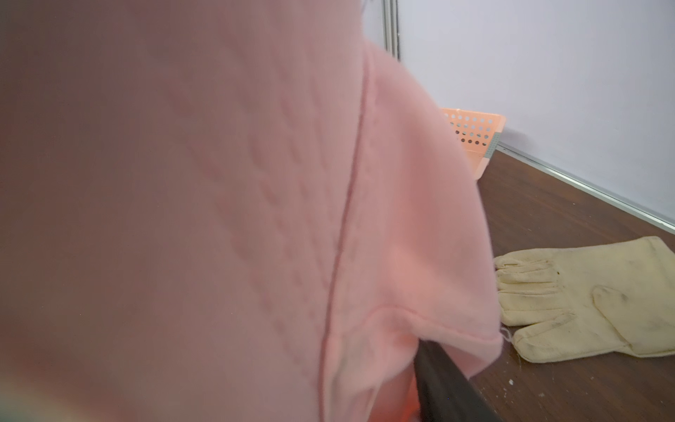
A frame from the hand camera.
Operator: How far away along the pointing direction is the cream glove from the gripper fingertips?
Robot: The cream glove: 158 millimeters.
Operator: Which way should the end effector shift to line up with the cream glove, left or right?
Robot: I'd say right.
